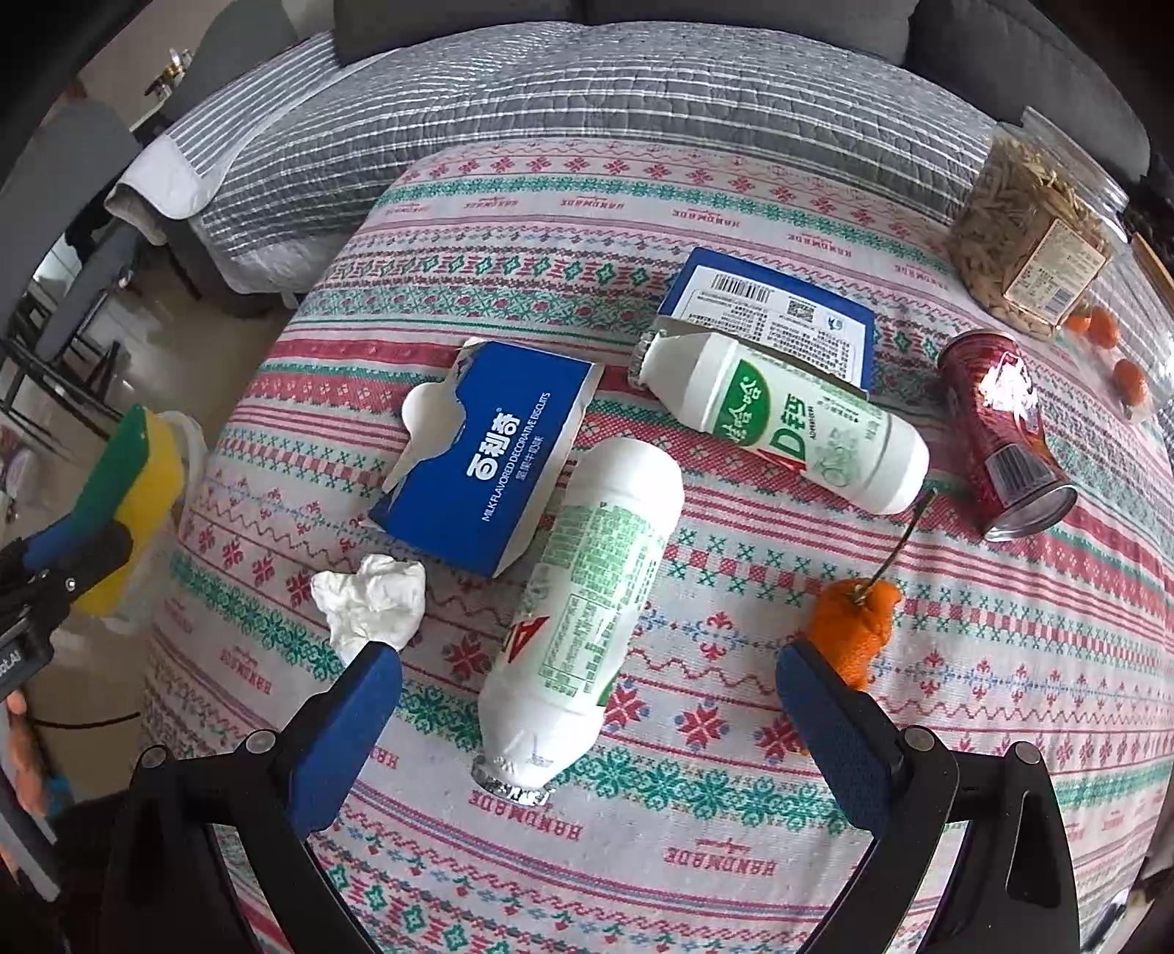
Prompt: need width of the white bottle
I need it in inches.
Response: 1.3 in.

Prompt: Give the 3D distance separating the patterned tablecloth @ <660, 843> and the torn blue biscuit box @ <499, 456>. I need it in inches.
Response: 5.8 in.

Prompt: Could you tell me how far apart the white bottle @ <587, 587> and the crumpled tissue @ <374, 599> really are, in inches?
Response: 3.1 in.

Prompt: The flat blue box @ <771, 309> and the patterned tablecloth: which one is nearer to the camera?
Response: The patterned tablecloth.

